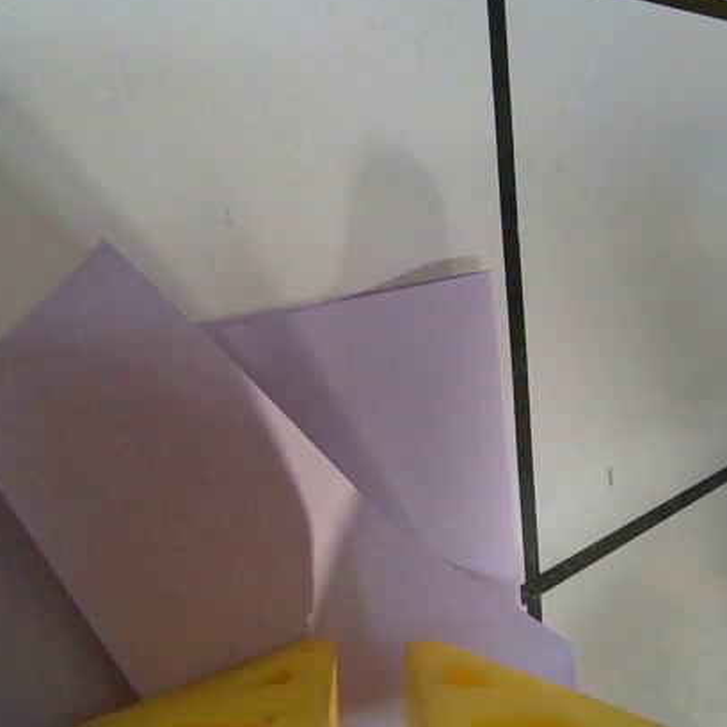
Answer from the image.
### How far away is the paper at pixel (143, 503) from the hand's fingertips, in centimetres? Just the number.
4

